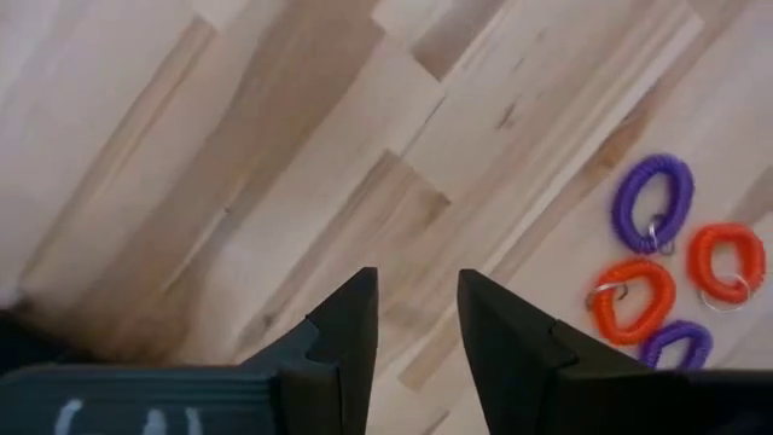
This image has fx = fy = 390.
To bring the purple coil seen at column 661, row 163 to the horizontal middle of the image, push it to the left.
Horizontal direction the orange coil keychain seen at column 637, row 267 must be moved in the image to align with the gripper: left.
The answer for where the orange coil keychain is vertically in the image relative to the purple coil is down.
